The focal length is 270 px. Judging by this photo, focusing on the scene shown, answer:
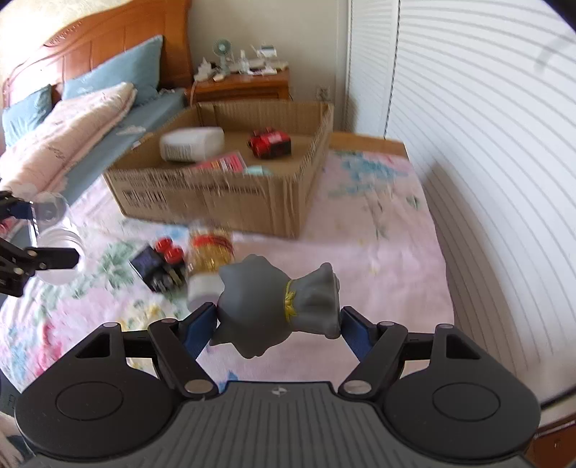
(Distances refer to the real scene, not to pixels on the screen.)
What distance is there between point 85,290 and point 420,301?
357 mm

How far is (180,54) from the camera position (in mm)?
1021

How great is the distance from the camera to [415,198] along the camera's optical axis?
1.054 ft

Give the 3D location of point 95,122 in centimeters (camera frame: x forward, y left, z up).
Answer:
(75.9, 70.5, 47.1)

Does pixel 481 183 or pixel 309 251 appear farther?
pixel 481 183

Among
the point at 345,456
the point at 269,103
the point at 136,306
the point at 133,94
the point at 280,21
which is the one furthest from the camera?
the point at 280,21

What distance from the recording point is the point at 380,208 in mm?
306

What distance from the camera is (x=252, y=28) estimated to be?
3.555 feet

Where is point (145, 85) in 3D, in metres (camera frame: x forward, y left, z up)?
(0.975, 0.630, 0.755)

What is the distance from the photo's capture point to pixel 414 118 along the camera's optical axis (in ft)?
1.74

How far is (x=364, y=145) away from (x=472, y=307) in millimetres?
335

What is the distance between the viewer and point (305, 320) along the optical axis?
114 mm

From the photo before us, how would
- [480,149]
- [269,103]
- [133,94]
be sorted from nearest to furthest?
[480,149], [269,103], [133,94]

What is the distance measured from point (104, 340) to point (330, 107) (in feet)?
1.33

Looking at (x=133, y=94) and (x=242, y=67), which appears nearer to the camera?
(x=133, y=94)

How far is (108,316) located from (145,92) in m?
1.18

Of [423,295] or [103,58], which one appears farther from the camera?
[103,58]

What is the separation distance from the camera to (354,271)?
24.9 centimetres

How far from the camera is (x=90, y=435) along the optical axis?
31 millimetres

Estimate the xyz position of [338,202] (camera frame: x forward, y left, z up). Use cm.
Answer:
(32.2, -7.2, 5.4)

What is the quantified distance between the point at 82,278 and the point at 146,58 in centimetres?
122.2

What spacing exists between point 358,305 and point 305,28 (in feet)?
4.91

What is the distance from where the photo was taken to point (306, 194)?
0.27m
